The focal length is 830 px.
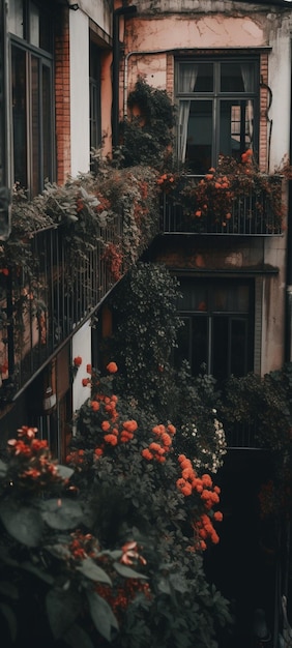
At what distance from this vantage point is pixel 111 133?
1209 centimetres

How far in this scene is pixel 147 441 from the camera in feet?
28.9

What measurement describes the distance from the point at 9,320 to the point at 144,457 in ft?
12.6

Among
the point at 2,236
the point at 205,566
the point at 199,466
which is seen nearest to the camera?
the point at 2,236

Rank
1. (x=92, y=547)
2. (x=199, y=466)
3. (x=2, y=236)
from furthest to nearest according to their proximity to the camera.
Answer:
(x=199, y=466) > (x=2, y=236) > (x=92, y=547)

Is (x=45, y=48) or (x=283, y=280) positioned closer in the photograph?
(x=45, y=48)

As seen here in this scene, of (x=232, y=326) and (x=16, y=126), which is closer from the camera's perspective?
(x=16, y=126)

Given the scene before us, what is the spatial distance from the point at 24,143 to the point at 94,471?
3031mm

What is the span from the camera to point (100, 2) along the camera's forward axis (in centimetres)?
1021

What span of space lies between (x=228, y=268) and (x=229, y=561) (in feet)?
15.0

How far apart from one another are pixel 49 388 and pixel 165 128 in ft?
19.6

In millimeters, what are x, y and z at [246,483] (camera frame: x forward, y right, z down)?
(13133, 1594, 2526)

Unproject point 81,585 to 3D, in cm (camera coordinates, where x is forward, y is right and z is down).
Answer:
(288, -22, 91)

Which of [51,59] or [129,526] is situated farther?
[51,59]

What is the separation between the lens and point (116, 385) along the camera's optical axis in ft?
34.1

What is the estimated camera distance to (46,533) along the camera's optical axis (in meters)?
3.12

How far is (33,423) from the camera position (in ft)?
25.4

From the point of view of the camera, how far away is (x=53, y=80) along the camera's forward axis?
27.2ft

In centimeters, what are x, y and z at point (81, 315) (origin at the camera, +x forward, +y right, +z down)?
(669, -52, -7)

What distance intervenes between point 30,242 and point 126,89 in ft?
26.1

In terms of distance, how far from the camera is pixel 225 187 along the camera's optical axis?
1180cm

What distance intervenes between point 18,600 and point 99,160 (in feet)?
23.2

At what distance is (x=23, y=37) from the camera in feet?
23.7
